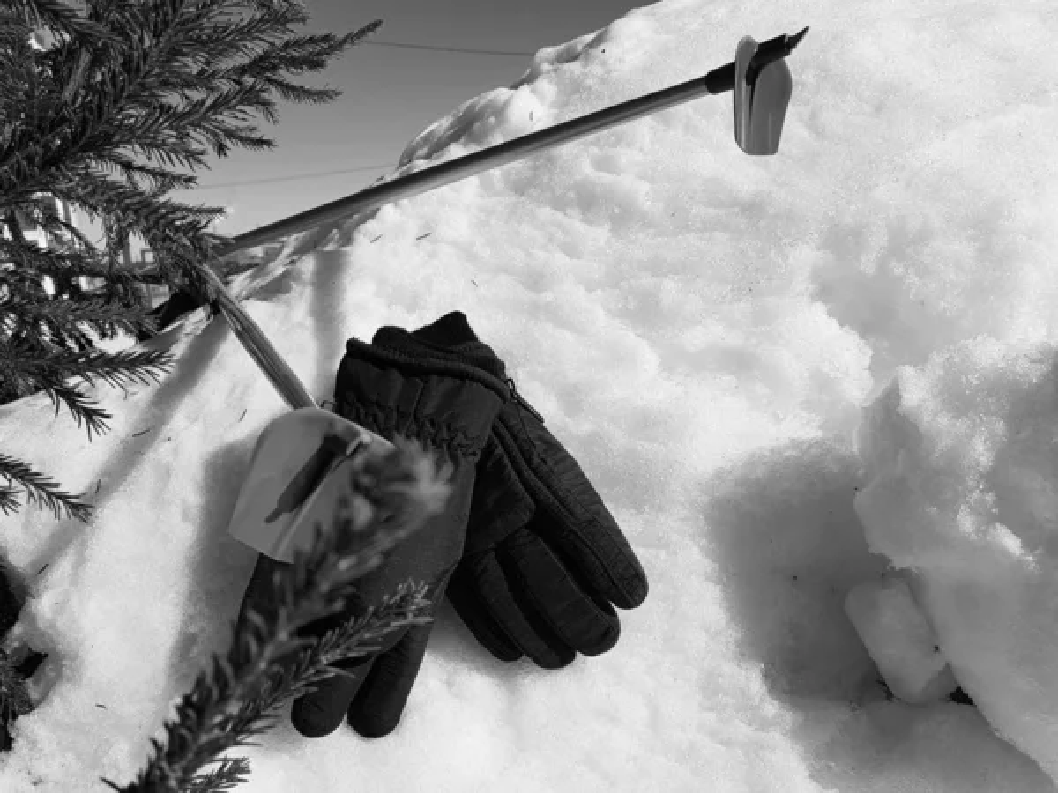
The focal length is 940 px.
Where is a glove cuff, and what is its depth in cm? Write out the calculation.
Pixel: (424, 385)
Opposite edges: (339, 376), (508, 393)
Size in pixels = √((508 − 339)² + (393 − 376)²) = 170 px
True size ≈ 11.5 cm
Depth = focal length × true size ÷ size in pixels = 940 × 11.5 ÷ 170 = 63.6 cm
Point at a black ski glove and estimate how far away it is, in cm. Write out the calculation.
Pixel: (431, 555)
Opposite edges: (353, 728), (441, 319)
Size in pixels = √((441 − 353)² + (728 − 319)²) = 418 px
True size ≈ 27.5 cm
Depth = focal length × true size ÷ size in pixels = 940 × 27.5 ÷ 418 = 61.8 cm
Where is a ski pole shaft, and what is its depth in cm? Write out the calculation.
Pixel: (515, 150)
Opposite edges: (219, 251), (806, 29)
Size in pixels = √((806 − 219)² + (251 − 29)²) = 628 px
True size ≈ 49.8 cm
Depth = focal length × true size ÷ size in pixels = 940 × 49.8 ÷ 628 = 74.5 cm
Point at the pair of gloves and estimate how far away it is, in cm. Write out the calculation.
Pixel: (484, 527)
Opposite edges: (395, 725), (459, 312)
Size in pixels = √((459 − 395)² + (725 − 312)²) = 418 px
True size ≈ 27.1 cm
Depth = focal length × true size ÷ size in pixels = 940 × 27.1 ÷ 418 = 60.9 cm
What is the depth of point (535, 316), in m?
0.790
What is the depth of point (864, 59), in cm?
90.7
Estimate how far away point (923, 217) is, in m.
0.750
